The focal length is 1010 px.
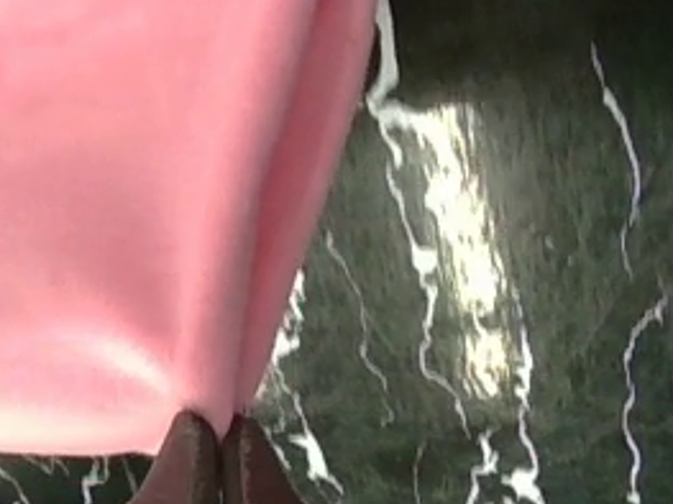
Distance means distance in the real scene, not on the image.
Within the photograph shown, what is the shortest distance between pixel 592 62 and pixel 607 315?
0.06 metres

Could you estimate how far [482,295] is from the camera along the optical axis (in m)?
0.26

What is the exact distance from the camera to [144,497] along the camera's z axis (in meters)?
0.11

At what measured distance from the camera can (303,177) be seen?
0.20 metres

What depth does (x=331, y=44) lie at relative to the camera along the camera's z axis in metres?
0.21

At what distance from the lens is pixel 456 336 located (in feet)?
0.88

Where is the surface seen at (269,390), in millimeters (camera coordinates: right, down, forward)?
(-21, 43, 306)

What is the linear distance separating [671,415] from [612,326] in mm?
27

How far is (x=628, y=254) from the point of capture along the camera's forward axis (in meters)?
0.24

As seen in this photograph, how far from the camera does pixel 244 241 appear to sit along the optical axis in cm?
19.4

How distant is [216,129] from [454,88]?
0.06m

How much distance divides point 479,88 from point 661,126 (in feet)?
0.13

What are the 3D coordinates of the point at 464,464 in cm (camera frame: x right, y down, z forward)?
(3.5, 6.0, 28.5)

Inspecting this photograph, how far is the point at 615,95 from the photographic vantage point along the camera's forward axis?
0.23m

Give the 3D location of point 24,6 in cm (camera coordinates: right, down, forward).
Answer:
(-8.3, -6.5, 26.1)

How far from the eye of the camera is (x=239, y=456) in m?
0.12
